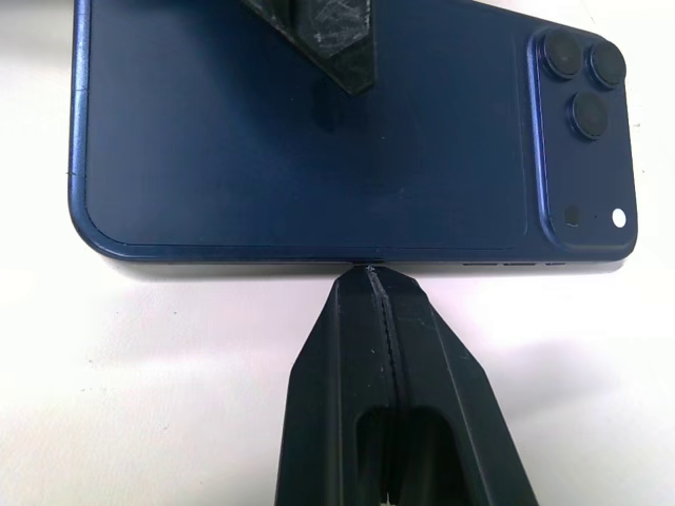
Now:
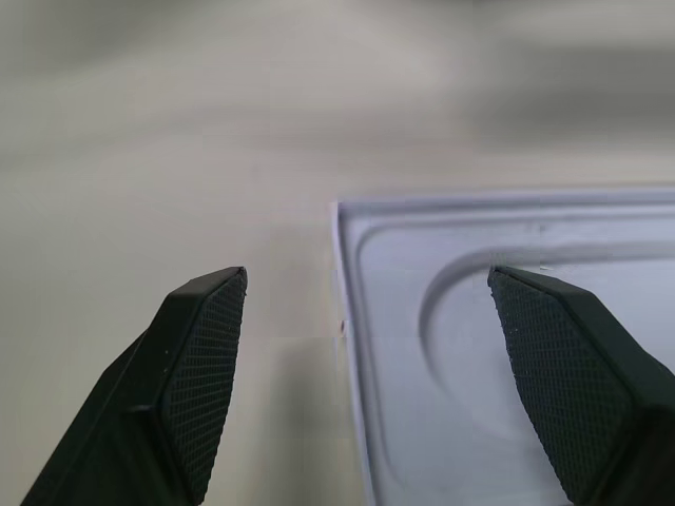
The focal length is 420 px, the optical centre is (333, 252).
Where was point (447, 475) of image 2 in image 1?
out of view
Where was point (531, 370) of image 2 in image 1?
on the gripper
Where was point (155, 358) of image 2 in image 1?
on the gripper
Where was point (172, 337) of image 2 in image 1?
on the gripper
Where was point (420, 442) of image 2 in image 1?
out of view
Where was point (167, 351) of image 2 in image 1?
on the gripper
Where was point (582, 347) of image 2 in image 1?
on the gripper
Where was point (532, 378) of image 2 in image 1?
on the gripper
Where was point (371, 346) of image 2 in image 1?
out of view
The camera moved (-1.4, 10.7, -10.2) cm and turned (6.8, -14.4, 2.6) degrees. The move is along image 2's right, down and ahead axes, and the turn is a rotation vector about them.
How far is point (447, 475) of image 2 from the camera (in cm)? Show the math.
In image 1: out of view, so can't triangulate
Depth by eye ~ 11.3 cm
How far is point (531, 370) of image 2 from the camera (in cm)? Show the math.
In image 1: it moves with the camera, so can't triangulate
Depth by eye ~ 8.2 cm
